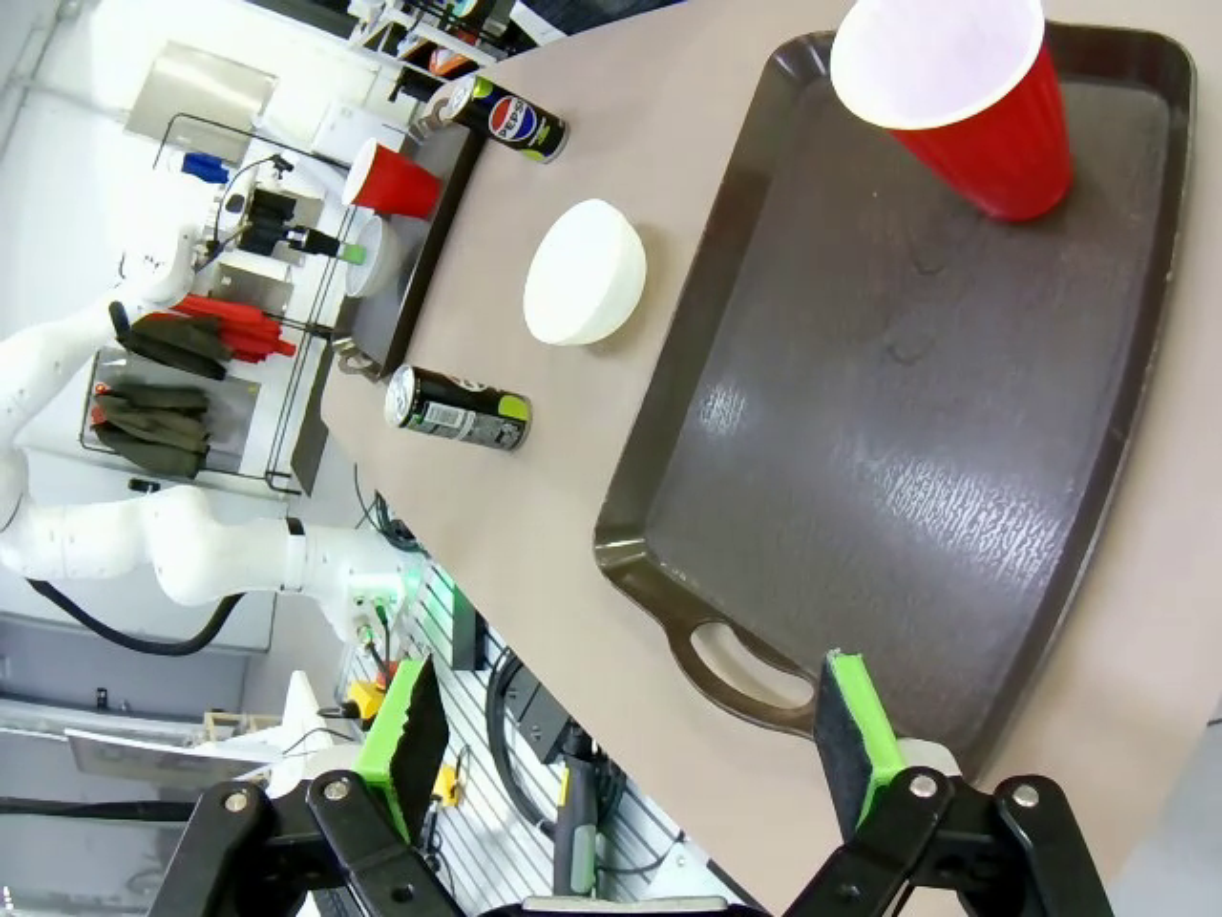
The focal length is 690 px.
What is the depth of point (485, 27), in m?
2.792
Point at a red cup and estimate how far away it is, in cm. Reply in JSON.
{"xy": [388, 182], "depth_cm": 78.1}
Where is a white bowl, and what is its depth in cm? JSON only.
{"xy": [587, 268], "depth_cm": 47.9}
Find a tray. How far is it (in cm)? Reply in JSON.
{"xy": [871, 459], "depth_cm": 33.9}
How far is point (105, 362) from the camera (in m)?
3.542
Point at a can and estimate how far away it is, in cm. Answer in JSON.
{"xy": [426, 402], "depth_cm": 52.3}
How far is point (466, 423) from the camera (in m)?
0.552
